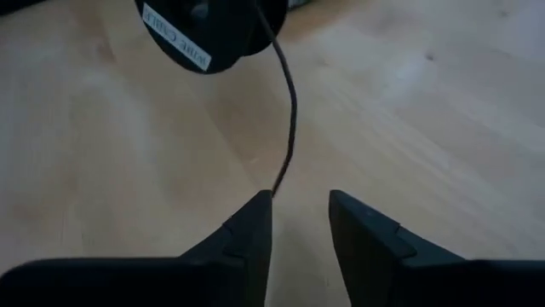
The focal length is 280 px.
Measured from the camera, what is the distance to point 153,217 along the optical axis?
5.43 inches

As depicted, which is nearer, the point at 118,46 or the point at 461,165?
the point at 461,165

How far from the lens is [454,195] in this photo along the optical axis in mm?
119

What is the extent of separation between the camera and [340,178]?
0.440 ft

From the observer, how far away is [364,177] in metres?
0.132

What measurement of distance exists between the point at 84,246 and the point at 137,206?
0.030m

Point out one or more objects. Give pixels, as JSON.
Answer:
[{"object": "cord", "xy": [293, 119]}]

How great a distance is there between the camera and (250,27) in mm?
115

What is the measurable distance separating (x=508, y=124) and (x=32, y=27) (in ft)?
1.535

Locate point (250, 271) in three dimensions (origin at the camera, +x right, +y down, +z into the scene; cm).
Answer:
(-0.5, 2.6, 6.2)

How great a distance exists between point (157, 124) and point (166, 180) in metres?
0.049

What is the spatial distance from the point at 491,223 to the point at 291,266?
0.270 feet

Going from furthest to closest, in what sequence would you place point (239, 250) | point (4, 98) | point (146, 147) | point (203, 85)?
point (4, 98), point (203, 85), point (146, 147), point (239, 250)

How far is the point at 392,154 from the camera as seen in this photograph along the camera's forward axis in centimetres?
13.7

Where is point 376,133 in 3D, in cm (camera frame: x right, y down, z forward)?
(5.4, -1.1, 14.7)

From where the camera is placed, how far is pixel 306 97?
17.3 centimetres

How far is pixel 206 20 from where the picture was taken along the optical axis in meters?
0.122

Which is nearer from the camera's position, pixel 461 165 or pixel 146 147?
pixel 461 165
